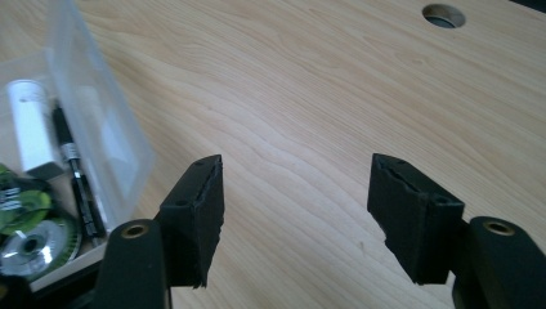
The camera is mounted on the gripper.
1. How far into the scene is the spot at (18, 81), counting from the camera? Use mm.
228 mm
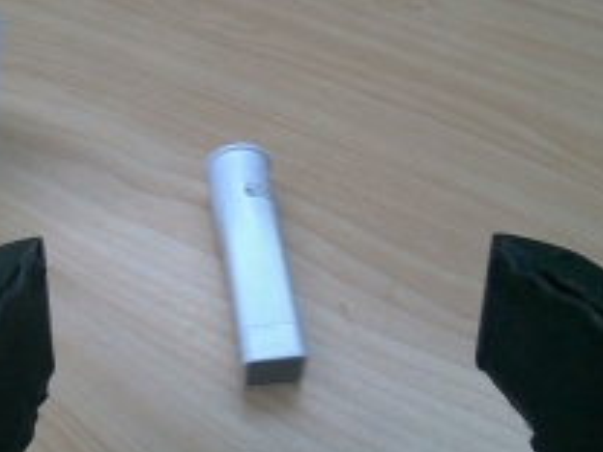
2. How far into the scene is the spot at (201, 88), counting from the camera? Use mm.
299 mm
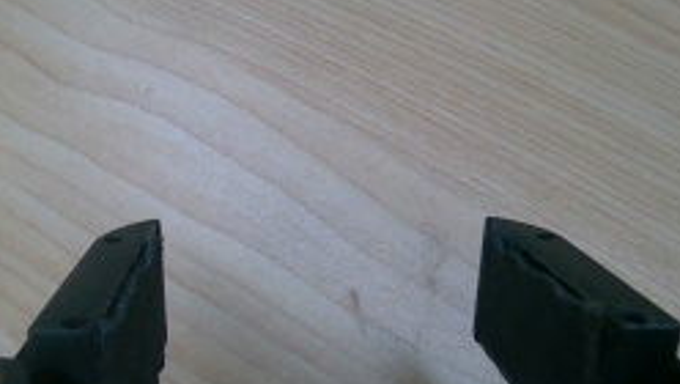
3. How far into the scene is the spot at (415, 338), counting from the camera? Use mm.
124 mm
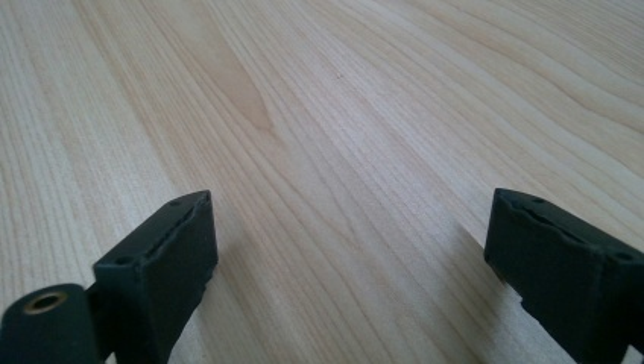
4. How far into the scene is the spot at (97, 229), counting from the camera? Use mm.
104 mm
